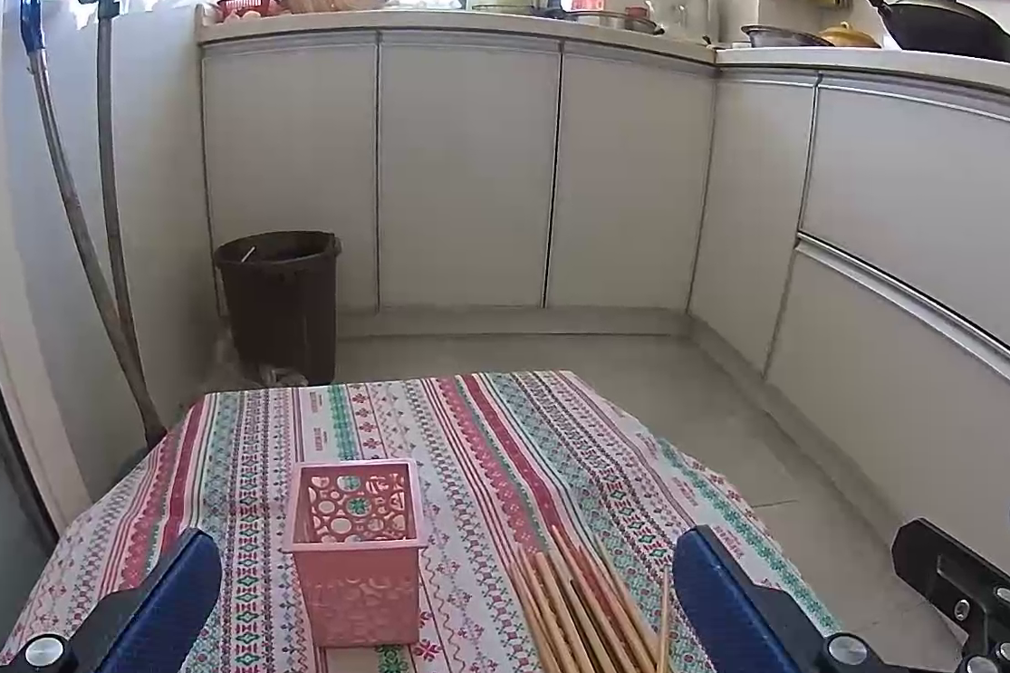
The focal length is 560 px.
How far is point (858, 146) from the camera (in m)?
0.704
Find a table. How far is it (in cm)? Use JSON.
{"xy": [514, 422], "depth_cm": 56.4}
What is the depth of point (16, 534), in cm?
37.3
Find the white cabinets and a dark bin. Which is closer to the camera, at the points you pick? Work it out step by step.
White cabinets: pixel (469, 177), depth ≈ 119.8 cm
Dark bin: pixel (278, 299), depth ≈ 100.4 cm
Depths: 100.4 < 119.8
Closer: dark bin
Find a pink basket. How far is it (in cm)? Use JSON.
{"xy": [357, 552], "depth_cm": 28.0}
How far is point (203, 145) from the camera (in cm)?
109.7
